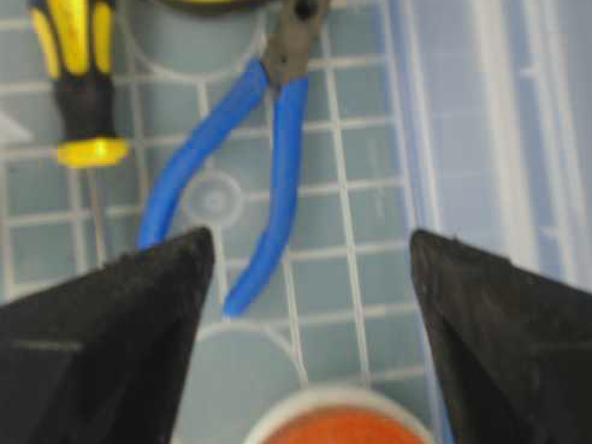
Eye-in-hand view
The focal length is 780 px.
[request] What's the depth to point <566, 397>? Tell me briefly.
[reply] The estimated depth of point <566, 397> from the camera is 78 mm.
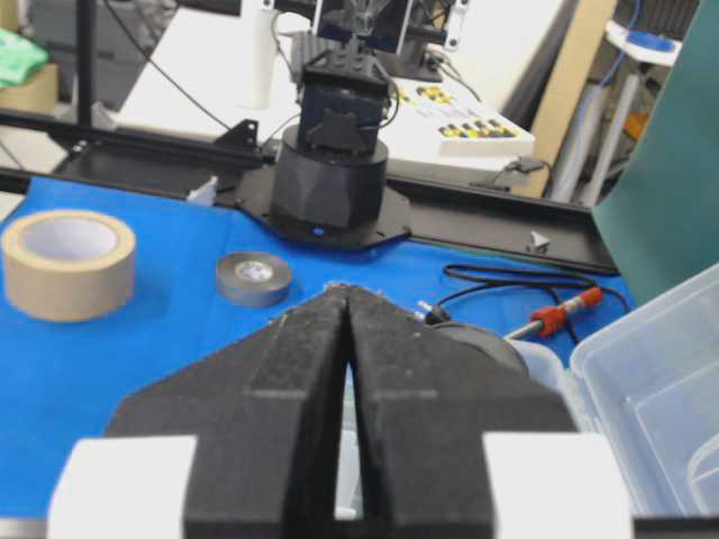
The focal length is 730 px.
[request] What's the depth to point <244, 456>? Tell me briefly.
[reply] The estimated depth of point <244, 456> from the camera is 79 mm.
